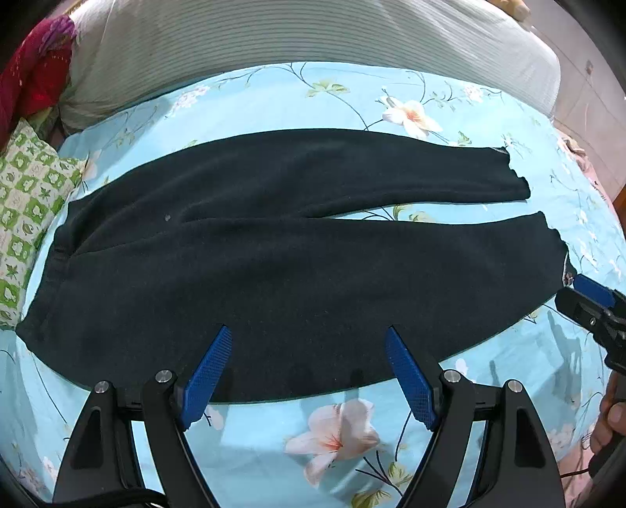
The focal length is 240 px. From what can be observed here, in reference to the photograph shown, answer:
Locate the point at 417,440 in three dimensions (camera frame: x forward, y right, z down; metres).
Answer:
(0.143, 0.089, 0.150)

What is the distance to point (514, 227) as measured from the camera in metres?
0.225

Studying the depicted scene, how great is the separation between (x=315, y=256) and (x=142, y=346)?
19.6cm

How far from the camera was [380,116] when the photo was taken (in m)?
0.305

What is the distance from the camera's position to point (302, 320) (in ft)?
0.641

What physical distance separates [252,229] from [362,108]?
0.261 m

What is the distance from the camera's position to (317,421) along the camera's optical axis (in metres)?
0.160

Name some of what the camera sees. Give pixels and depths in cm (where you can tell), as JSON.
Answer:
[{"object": "green-and-white patterned pillow", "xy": [27, 211]}, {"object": "grey striped cushion", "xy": [294, 35]}, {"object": "blue floral bedsheet", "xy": [273, 97], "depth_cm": 32.4}]

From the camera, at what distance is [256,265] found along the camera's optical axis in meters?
0.212

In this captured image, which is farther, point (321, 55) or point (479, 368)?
point (321, 55)

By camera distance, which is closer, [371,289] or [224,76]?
[371,289]

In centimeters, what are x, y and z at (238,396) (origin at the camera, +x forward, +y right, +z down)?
(16.9, -5.8, 11.2)

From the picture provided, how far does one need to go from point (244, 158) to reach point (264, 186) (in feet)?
0.203

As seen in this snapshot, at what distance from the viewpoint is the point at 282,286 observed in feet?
0.683

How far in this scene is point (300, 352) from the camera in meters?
0.184

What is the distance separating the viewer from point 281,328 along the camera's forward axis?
7.62 inches

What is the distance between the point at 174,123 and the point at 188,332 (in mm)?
408

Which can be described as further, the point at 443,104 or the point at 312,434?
the point at 443,104
